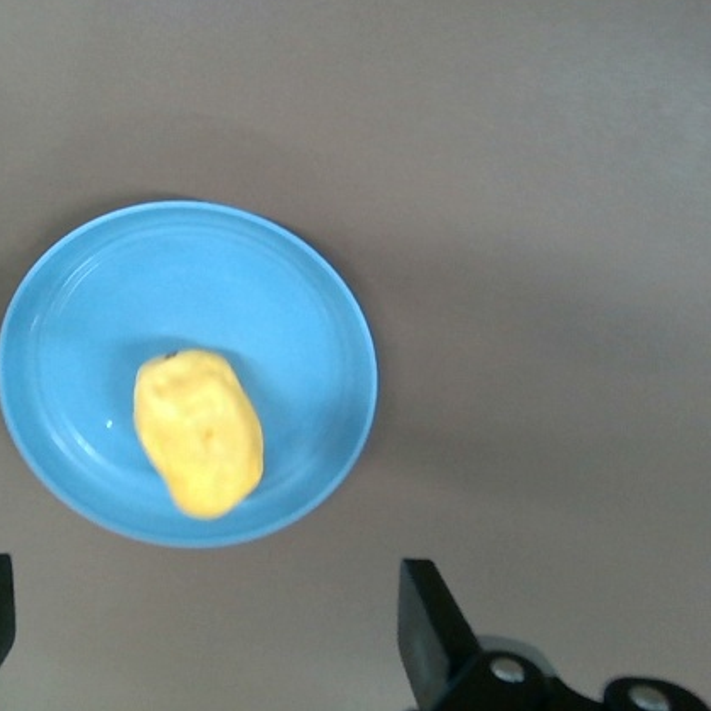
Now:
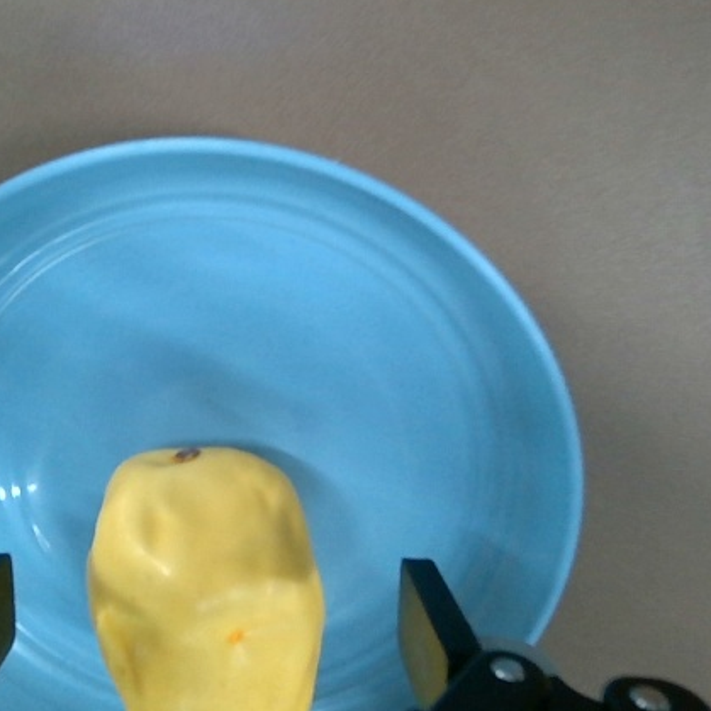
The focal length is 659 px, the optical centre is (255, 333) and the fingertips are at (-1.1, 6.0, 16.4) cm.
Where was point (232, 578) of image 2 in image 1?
[201, 406]
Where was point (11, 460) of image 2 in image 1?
[83, 367]
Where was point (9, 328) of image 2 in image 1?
[79, 297]
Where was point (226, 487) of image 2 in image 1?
[192, 367]
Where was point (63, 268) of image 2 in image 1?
[105, 265]
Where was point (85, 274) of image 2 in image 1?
[114, 266]
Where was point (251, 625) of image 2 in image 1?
[215, 427]
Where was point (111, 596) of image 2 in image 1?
[147, 424]
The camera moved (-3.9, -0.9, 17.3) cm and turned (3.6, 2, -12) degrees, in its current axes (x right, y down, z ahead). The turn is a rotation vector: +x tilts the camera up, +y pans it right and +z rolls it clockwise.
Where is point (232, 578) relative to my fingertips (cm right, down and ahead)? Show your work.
Same point in image 1: (201, 406)
Lens distortion: small
Without the rotation = (201, 406) rotated by (-3.6, -2, 12) degrees = (159, 433)
Shift in y = 433 - 578 = -145 px
Pixels from centre = 433 - 333 = 100 px
Depth = (focal length · move down - pixels from centre · move ahead) / shift = (659 · (-0.9) - 100 · 17.3) / (-145) = (-593.1 - 1730) / (-145) = -2323.1 / (-145) = 16.0 cm
Right of the camera = (x - centre x) · depth / focal length = (232 - 255) · 16.0 / 659 = -0.6 cm
Down from the camera = (y - centre y) · depth / focal length = (578 - 333) · 16.0 / 659 = 5.9 cm
Offset = (right, down, depth) - fingertips = (-0.6, 5.9, 16.0) - (-1.1, 6.0, 16.4) = (0.5, -0.1, -0.4) cm
If I closed now, would that point be between the fingertips? yes
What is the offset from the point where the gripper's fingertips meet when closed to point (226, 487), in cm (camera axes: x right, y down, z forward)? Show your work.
Same point in image 1: (192, 367)
Lens distortion: small
Without the rotation = (192, 367) rotated by (-3.6, -2, 12) degrees = (158, 392)
Shift in y = 392 - 487 = -95 px
Pixels from centre = 392 - 333 = 59 px
Depth = (focal length · move down - pixels from centre · move ahead) / shift = (659 · (-0.9) - 59 · 17.3) / (-95) = (-593.1 - 1020.7) / (-95) = -1613.8 / (-95) = 17.0 cm
Right of the camera = (x - centre x) · depth / focal length = (226 - 255) · 17.0 / 659 = -0.7 cm
Down from the camera = (y - centre y) · depth / focal length = (487 - 333) · 17.0 / 659 = 4.0 cm
Offset = (right, down, depth) - fingertips = (-0.7, 4.0, 17.0) - (-1.1, 6.0, 16.4) = (0.4, -2.0, 0.6) cm
If I closed now, would that point be between the fingertips? no
